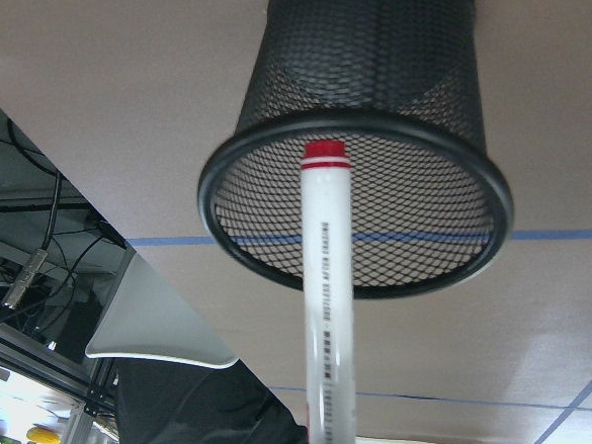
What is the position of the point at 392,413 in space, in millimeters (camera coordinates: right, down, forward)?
(149, 296, 725)

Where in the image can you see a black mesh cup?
(364,118)

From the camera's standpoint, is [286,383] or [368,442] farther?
[368,442]

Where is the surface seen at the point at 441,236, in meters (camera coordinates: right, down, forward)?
(0.052, 0.005, 0.167)

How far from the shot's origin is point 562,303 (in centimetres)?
36.6

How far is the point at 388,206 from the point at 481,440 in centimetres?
76.6

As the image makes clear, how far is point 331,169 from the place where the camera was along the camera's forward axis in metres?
0.123

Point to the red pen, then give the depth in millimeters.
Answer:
(329,312), 126 millimeters

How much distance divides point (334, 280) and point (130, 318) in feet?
3.225

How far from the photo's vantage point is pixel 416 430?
800 millimetres

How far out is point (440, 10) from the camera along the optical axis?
0.145 metres

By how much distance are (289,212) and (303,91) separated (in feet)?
0.228

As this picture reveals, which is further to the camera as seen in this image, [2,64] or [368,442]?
[368,442]

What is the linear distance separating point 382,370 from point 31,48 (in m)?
0.484

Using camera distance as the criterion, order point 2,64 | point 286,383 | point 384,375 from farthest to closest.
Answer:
point 286,383 > point 384,375 > point 2,64

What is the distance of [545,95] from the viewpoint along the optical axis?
211 millimetres

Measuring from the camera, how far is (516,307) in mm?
382

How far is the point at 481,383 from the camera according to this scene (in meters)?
0.552

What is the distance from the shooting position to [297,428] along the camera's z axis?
1.110 metres
